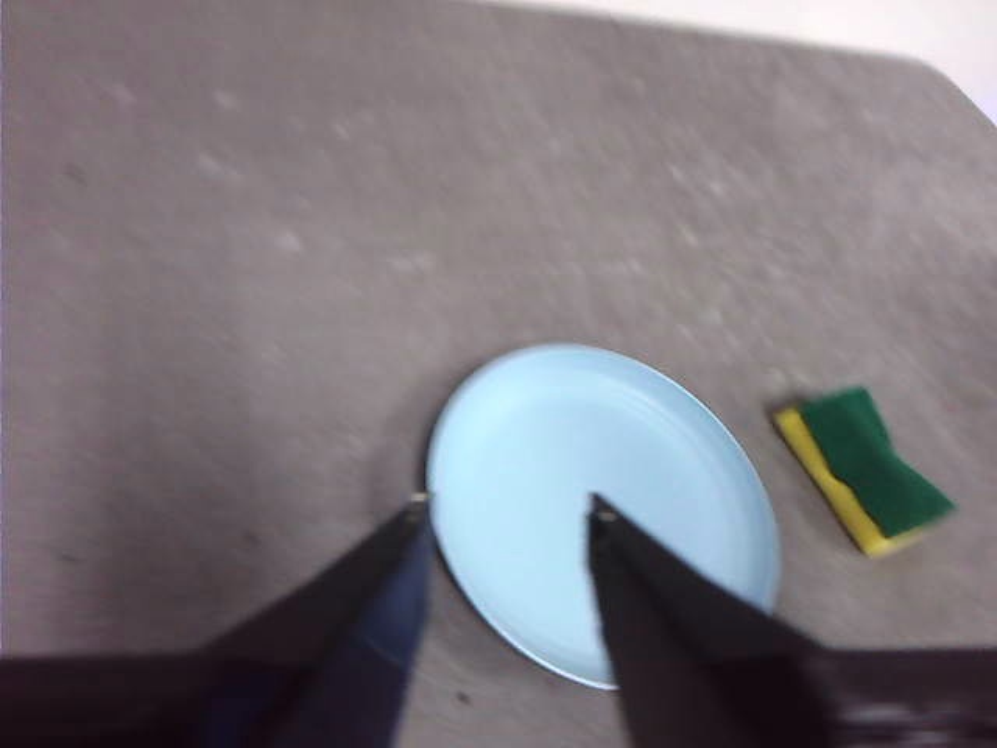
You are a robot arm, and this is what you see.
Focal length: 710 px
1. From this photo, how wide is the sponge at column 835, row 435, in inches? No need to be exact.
The sponge at column 835, row 435: about 2 inches.
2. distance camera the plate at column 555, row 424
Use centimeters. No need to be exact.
Its depth is about 43 centimeters.
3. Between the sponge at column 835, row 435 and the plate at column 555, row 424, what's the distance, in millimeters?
I'd say 193 millimeters.
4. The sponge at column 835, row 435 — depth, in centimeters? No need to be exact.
It's 47 centimeters away.
